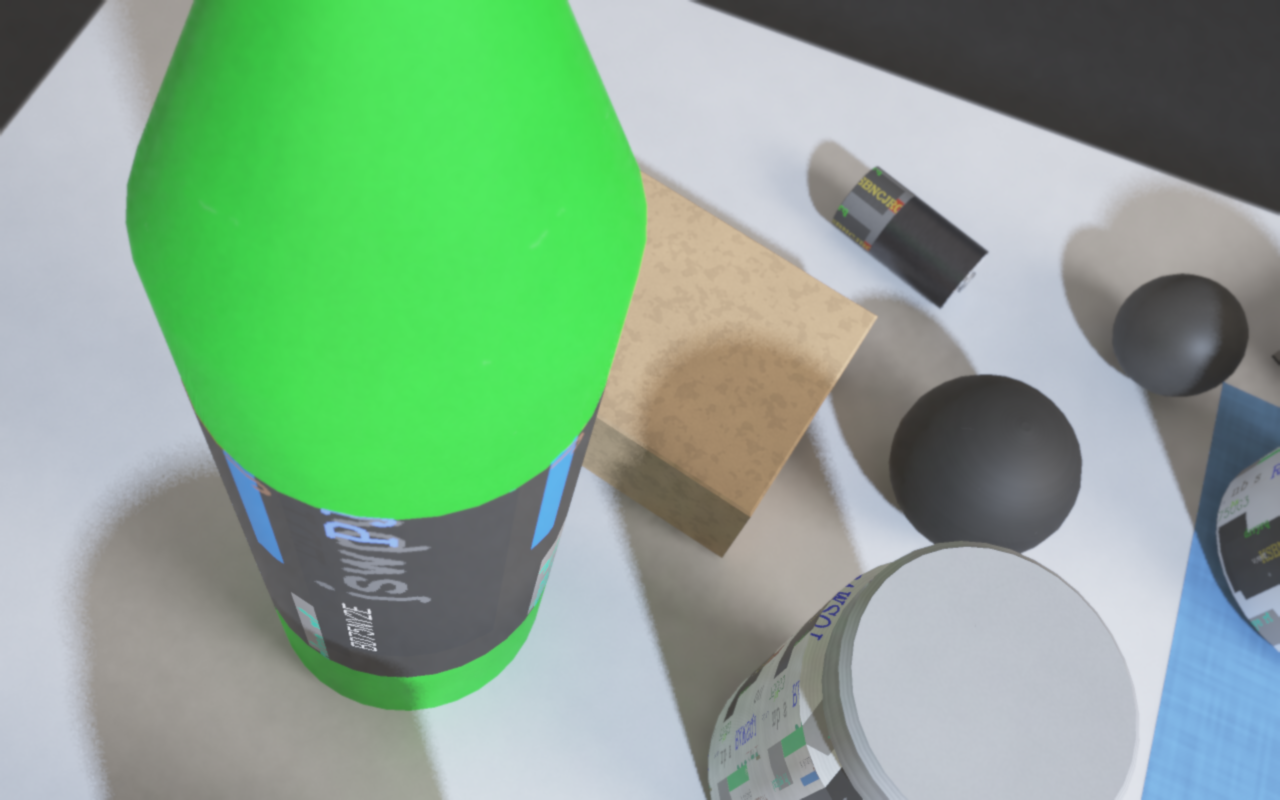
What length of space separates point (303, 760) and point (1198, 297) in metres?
0.313

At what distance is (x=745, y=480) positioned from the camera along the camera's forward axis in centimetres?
32.5

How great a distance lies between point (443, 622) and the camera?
24.4 centimetres

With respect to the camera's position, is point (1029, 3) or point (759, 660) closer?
point (759, 660)

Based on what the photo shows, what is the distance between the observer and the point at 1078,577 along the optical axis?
370 millimetres

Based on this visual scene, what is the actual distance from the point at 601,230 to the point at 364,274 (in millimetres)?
34

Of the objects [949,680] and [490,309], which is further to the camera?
[949,680]

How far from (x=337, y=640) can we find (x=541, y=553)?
5.4cm

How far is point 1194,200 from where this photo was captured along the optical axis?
1.492 ft

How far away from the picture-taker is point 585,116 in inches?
5.77

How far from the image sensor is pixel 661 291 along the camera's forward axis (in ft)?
1.145

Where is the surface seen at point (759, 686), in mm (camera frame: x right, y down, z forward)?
(29, 71, 281)

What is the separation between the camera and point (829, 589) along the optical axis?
13.94 inches

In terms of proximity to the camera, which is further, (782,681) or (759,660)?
(759,660)

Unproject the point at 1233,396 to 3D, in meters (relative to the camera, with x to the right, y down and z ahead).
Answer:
(0.215, -0.001, 0.414)

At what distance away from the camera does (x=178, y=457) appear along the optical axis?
0.339 m

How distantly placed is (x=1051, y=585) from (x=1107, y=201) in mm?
257
